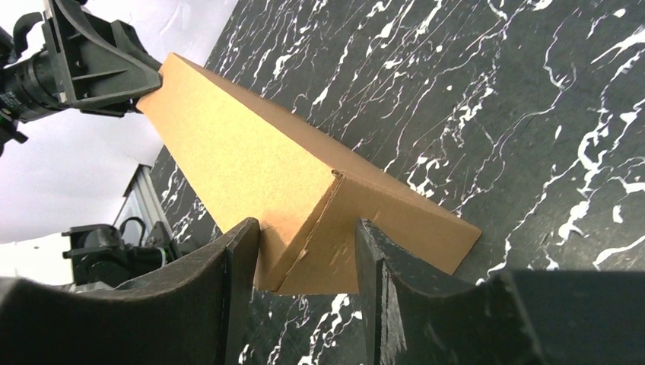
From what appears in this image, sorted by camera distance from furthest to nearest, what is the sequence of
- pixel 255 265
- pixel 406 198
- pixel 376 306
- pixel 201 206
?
pixel 201 206
pixel 406 198
pixel 255 265
pixel 376 306

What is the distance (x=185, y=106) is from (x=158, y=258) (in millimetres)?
388

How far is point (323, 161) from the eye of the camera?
141 mm

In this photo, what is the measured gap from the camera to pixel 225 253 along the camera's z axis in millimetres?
98

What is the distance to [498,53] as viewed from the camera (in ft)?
0.952

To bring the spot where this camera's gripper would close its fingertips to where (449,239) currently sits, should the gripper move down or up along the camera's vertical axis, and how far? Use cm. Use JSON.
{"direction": "down", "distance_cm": 2.0}

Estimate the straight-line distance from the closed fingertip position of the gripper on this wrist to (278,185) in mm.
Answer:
22

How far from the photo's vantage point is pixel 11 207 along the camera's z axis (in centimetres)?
67.3

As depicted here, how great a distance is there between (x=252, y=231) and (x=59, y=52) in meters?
0.303

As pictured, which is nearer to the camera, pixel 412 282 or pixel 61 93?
pixel 412 282

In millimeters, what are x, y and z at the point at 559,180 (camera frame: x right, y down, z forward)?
(172, -4, 237)

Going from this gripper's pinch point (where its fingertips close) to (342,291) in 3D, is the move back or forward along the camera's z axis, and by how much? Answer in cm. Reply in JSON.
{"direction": "forward", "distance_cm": 2.8}

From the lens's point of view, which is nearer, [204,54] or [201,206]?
[201,206]

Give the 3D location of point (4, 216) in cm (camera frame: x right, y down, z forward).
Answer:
(-65.7, 6.3, 67.4)

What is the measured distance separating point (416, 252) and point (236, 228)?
12.9cm

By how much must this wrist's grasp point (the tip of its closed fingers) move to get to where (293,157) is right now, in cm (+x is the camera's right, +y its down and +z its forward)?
(-0.6, -3.1, 0.2)

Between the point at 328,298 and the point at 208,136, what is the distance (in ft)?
0.703

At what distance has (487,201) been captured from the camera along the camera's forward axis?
0.266 m

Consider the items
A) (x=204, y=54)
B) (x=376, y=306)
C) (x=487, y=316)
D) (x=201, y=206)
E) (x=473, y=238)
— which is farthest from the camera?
(x=204, y=54)

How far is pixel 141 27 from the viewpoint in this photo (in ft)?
2.076

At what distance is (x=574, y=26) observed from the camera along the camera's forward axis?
10.07 inches

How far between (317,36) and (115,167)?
57.3cm

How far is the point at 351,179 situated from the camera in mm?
138

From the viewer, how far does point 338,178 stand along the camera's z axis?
0.441 ft

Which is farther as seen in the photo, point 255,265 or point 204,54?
point 204,54

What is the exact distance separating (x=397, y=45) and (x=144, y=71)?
0.260 metres

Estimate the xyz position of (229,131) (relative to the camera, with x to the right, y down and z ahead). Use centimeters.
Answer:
(-5.5, -3.2, 19.4)
